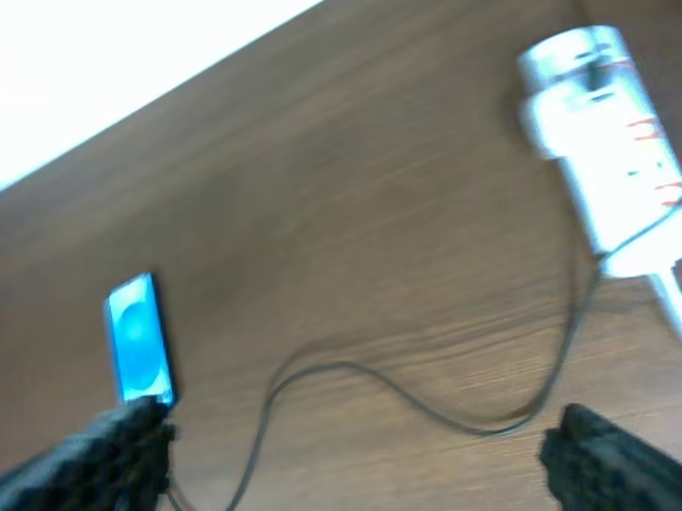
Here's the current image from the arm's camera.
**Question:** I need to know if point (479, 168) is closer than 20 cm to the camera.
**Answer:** no

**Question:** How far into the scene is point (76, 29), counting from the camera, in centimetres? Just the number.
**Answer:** 50.0

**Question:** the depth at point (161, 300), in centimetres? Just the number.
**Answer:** 54.5

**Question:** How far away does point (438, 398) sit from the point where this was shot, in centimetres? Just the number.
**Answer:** 38.7

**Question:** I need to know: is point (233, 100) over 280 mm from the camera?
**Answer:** yes

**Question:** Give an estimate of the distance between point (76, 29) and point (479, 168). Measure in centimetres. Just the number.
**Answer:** 44.7

